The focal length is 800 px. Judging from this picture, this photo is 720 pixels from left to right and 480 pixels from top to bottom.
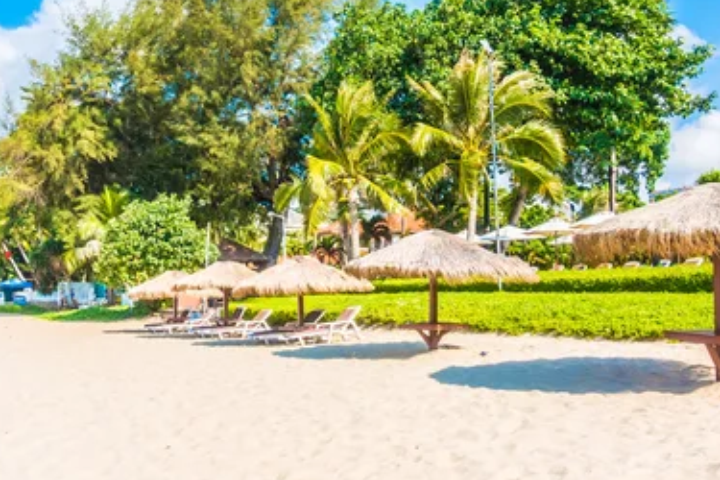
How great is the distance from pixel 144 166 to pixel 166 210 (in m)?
6.80

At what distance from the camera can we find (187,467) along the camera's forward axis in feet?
22.8

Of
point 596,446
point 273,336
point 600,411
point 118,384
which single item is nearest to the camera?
point 596,446

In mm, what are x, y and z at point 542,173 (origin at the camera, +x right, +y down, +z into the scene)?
(5475, -2009, 24235)

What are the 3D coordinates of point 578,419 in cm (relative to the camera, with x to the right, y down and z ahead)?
(202, 166, 756)

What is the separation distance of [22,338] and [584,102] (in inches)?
722

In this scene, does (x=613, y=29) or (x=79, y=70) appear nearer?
(x=613, y=29)

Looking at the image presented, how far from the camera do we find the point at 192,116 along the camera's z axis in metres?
30.9

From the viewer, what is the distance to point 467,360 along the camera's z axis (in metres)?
12.1

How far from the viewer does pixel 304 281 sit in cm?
1631

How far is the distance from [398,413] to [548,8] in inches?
806

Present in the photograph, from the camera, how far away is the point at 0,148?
105 feet

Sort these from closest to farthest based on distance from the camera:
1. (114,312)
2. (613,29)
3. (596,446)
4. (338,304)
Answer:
1. (596,446)
2. (338,304)
3. (613,29)
4. (114,312)

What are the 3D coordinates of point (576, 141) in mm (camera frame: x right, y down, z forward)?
(6970, -3201, 25951)

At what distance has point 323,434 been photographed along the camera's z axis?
7.77 m

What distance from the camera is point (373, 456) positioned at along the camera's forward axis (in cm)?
690

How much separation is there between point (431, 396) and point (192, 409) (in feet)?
9.23

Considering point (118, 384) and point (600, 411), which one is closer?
point (600, 411)

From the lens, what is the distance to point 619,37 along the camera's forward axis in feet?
83.3

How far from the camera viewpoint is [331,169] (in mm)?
25472

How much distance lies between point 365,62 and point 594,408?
67.1 feet

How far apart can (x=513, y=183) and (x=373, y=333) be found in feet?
40.1
